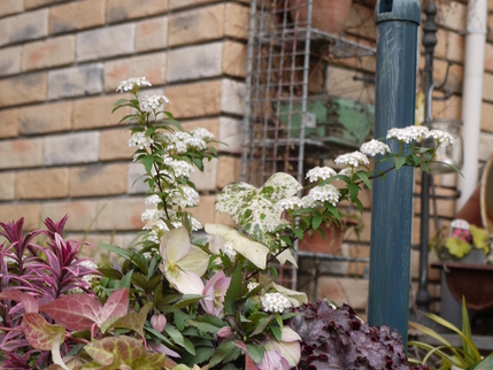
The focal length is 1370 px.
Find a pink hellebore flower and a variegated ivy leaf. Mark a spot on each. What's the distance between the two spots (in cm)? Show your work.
Pink hellebore flower: pixel (183, 262), depth ≈ 148.4 cm
Variegated ivy leaf: pixel (257, 205), depth ≈ 158.7 cm
Offset across the image ≈ 10.9 cm
Depth offset = 158.7 - 148.4 = 10.3 cm
Distance = √(offset across the image² + depth offset²) = √(10.9² + 10.3²) = 15.0 cm
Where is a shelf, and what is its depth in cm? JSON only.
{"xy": [320, 38], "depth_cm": 318.8}
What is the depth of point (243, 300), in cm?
150.4
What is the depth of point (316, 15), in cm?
320.7
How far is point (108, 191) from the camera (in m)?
3.558
